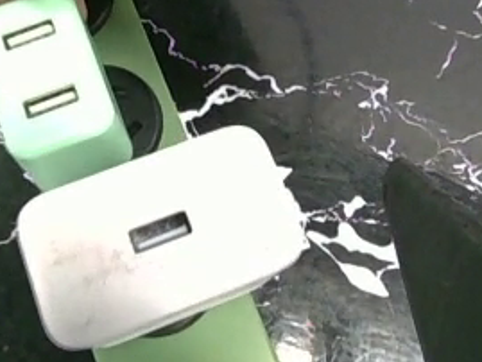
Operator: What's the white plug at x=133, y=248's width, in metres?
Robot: Probably around 0.035 m.
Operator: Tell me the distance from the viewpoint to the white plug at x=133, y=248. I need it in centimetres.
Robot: 14.7 cm or so.
